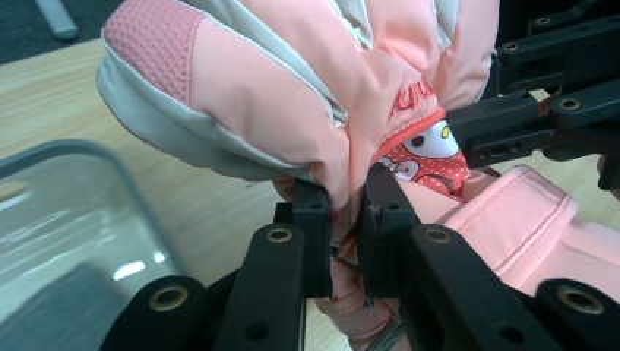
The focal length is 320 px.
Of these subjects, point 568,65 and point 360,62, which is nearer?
point 360,62

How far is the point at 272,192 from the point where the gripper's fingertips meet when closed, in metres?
0.200

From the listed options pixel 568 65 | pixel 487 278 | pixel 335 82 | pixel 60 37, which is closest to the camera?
pixel 487 278

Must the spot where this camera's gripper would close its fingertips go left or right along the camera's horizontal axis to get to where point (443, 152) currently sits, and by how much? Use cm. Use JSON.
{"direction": "right", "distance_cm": 3.1}

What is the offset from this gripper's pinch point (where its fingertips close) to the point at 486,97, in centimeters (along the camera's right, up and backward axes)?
(6.4, 4.0, -1.8)

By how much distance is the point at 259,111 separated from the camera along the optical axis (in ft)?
0.234

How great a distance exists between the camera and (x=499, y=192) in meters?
0.093

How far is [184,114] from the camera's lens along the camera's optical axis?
2.64 inches

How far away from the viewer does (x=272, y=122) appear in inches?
2.87

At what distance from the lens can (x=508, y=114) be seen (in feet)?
0.301

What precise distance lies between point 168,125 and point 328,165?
0.128 ft

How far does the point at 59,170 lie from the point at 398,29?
234 millimetres

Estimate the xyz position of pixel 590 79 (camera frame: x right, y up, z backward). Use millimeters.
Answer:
(112, 38, -126)

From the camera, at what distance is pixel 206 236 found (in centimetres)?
27.7

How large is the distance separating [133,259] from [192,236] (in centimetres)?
4.8

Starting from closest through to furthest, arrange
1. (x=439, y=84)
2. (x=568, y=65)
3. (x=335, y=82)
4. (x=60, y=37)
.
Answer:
1. (x=335, y=82)
2. (x=439, y=84)
3. (x=568, y=65)
4. (x=60, y=37)

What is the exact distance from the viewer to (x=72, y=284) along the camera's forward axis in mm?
238

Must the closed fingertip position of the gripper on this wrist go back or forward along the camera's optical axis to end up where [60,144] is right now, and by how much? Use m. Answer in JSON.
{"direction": "forward", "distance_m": 0.084}

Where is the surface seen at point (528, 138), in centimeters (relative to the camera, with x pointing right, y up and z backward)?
(6.8, 1.2, -9.8)

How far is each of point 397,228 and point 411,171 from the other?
31 millimetres

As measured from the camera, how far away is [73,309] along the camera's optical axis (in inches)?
9.00

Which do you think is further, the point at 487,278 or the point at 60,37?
the point at 60,37

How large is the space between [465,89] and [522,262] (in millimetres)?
55

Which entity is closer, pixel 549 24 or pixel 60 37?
pixel 549 24

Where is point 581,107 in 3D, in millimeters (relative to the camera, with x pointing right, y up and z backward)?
(83, 21, -96)

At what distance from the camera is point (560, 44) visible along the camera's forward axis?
121mm

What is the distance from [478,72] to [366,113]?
0.160ft
